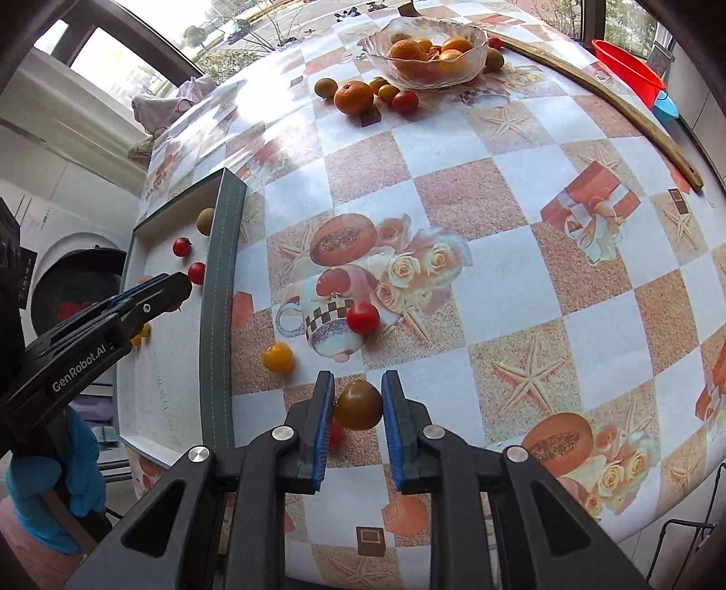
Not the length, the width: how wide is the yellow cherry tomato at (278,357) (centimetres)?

2.3

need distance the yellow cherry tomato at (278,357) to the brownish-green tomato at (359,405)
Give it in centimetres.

9.4

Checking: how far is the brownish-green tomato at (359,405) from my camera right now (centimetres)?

10.6

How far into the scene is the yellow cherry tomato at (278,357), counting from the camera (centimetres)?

18.3

